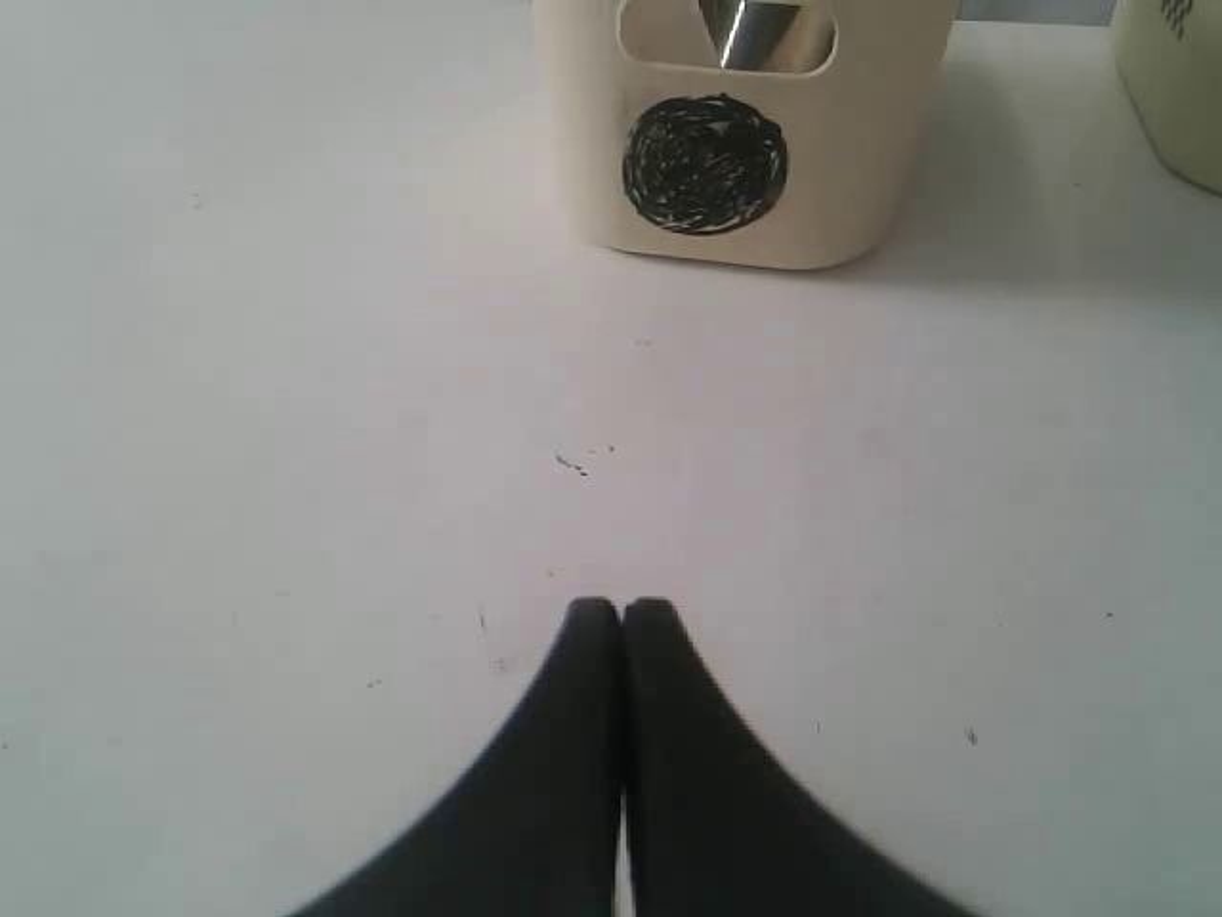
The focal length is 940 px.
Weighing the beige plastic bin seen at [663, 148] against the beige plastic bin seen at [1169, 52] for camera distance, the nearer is the beige plastic bin seen at [663, 148].
